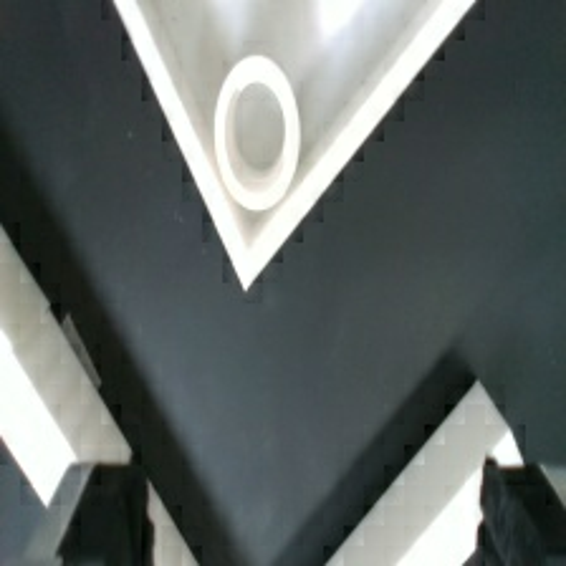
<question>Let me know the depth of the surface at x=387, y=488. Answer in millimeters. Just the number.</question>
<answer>224</answer>
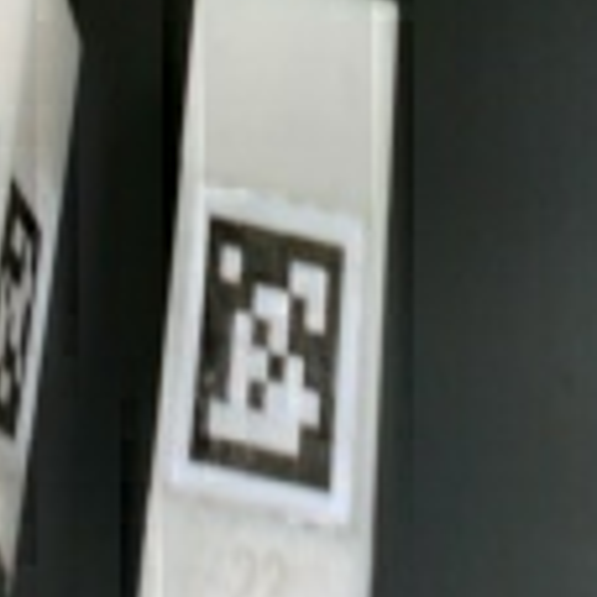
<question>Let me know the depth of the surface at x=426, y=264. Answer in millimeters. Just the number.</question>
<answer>151</answer>
